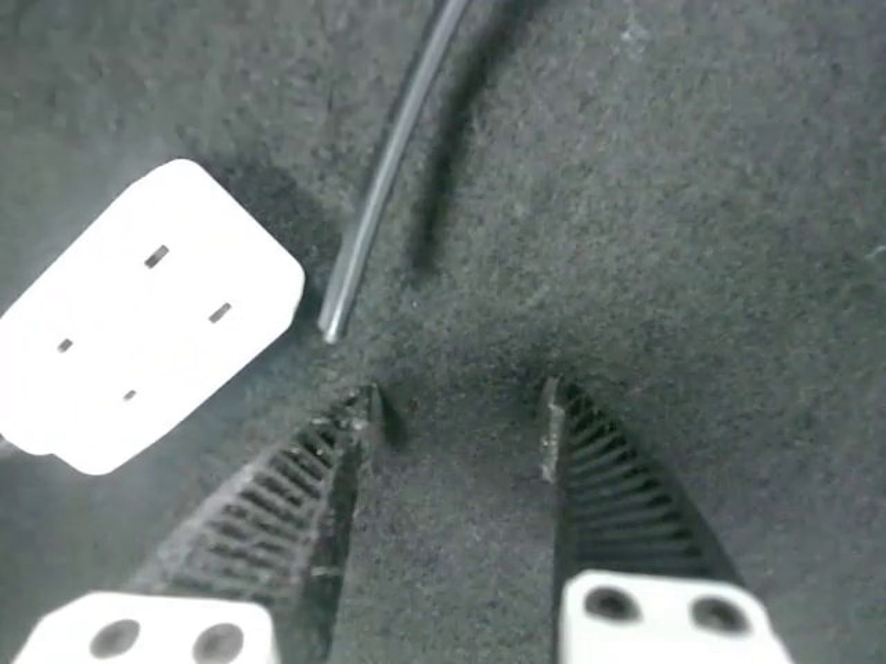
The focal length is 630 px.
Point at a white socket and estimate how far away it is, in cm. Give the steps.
Pixel: (146, 311)
Edge pixels: (58, 257), (203, 402)
Size in the image = sqrt((203 - 58)^2 + (402 - 257)^2) = 205 px
True size ≈ 3.6 cm
Depth = focal length * true size / size in the image = 630 * 3.6 / 205 = 11.1 cm
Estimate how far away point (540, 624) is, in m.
0.143
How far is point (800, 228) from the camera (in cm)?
11.6
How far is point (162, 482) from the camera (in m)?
0.135
